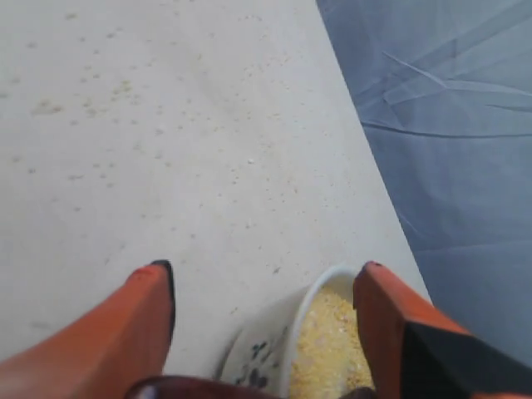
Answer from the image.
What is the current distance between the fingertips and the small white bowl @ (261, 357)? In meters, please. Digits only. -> 0.05
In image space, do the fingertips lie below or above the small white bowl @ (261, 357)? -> above
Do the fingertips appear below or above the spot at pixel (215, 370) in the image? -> above
